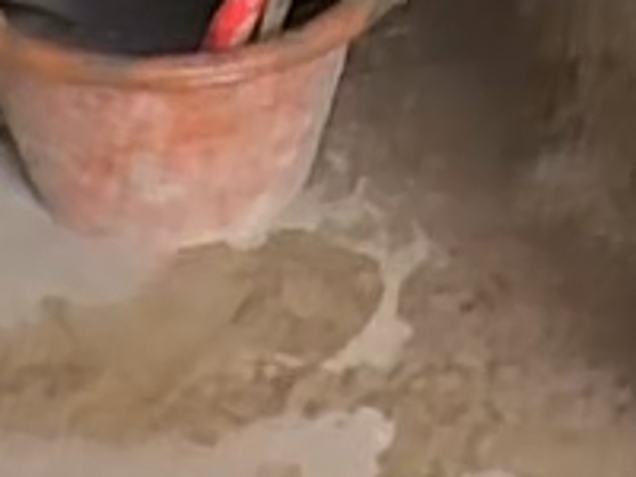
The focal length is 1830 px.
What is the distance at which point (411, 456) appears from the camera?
0.864 metres

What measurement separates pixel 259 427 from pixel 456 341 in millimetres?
110

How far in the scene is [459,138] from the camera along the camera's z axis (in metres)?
1.028

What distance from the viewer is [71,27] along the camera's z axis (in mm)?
922

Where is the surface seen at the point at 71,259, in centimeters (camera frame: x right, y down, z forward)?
(-12.9, 1.1, 95.2)

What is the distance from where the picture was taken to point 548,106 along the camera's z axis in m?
1.038

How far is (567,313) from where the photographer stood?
36.51 inches

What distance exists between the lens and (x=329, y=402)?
2.917 feet

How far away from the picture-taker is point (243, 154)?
90.4cm

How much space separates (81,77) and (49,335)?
0.143 metres

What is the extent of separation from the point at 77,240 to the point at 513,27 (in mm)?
300

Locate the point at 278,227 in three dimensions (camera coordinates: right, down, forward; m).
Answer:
(-0.021, -0.006, 0.977)

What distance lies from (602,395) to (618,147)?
0.532 ft

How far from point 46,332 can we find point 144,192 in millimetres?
88

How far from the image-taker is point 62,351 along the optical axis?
90.9 centimetres

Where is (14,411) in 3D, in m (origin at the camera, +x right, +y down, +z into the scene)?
(-0.147, 0.084, 0.879)

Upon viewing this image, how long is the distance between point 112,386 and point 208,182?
11.2 cm

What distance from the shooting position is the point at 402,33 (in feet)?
3.580
